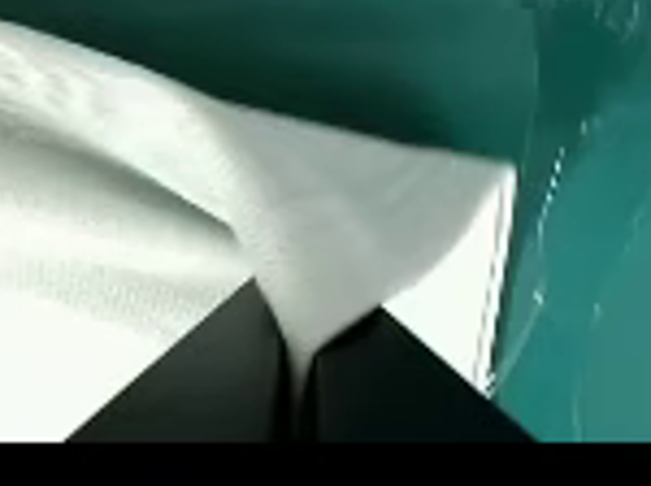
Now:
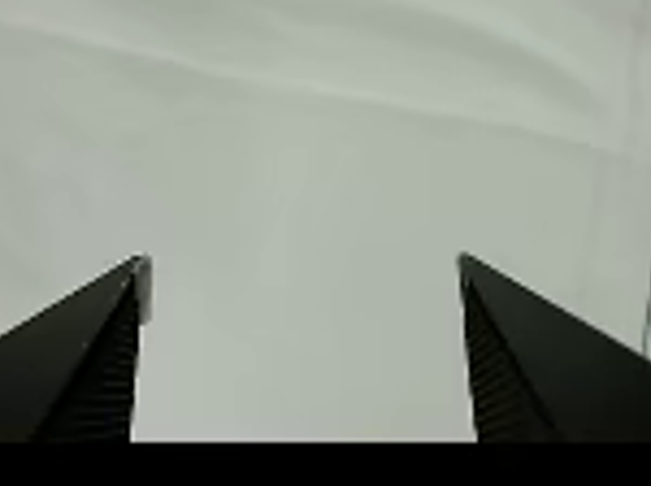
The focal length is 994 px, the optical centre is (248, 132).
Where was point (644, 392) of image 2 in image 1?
on the gripper
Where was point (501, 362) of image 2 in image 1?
on the gripper
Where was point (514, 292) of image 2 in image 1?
on the gripper
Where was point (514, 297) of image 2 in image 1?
on the gripper
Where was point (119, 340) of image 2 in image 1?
on the gripper
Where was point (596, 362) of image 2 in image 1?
on the gripper
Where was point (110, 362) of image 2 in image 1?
on the gripper
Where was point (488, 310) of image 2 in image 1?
on the gripper
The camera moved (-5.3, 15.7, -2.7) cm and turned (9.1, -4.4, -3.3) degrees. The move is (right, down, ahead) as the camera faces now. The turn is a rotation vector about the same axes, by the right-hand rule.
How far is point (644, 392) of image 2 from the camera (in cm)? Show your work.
In image 1: it moves with the camera, so can't triangulate
Depth ~ 11.3 cm
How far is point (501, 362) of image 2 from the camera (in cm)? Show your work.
In image 1: it moves with the camera, so can't triangulate
Depth ~ 14.0 cm
